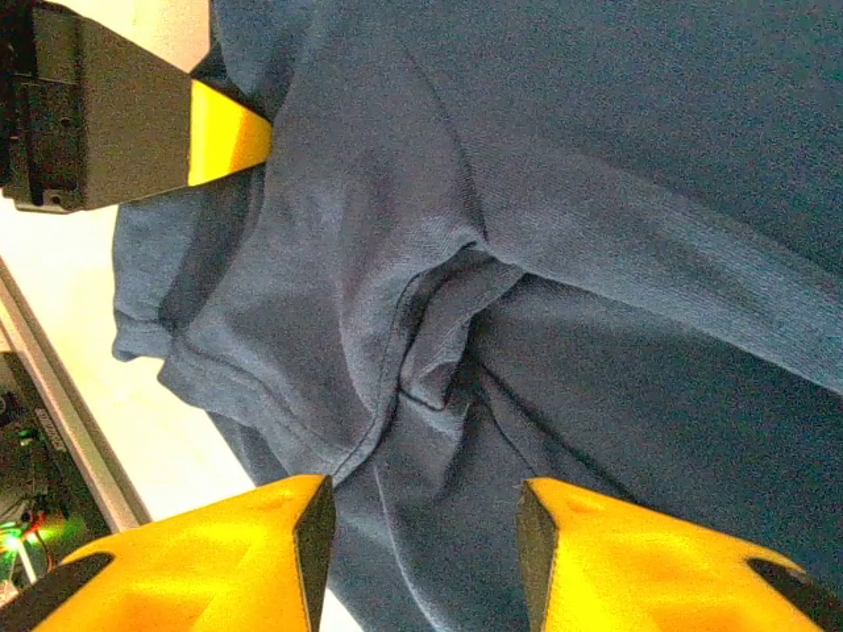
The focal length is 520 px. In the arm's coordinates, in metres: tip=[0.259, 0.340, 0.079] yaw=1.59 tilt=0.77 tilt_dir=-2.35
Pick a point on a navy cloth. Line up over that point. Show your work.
Navy cloth: at (531, 242)
Where the gripper would land: (547, 447)
Offset right in the picture ≈ 0.004 m
Offset up in the picture ≈ 0.054 m
Picture right, in the arm's axes = (cos(yaw), sin(yaw)) = (cos(1.59), sin(1.59)) = (-0.019, 1.000)
Picture up, in the arm's axes = (-sin(yaw), cos(yaw)) = (-1.000, -0.019)
Move = offset right × picture right + offset up × picture up = 0.004 × (-0.019, 1.000) + 0.054 × (-1.000, -0.019) = (-0.054, 0.003) m
Target = tip + move = (0.259, 0.340) + (-0.054, 0.003) = (0.205, 0.343) m
Length of the move = √((-0.054)² + 0.003²) = 0.054 m
Lined up already (within 0.02 m)? 0.054 ≥ 0.02, so no
